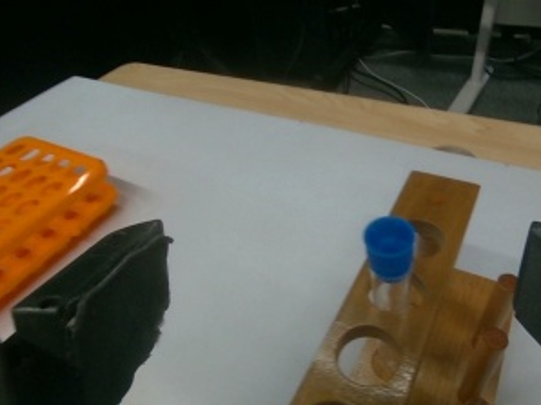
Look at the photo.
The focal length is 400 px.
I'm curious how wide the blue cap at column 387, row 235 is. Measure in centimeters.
Probably around 1.4cm.
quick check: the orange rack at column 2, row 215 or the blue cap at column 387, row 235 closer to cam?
It's the blue cap.
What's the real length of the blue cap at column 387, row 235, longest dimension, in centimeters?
2.1cm.
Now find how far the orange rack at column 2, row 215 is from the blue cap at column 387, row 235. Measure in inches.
approx 11.7in
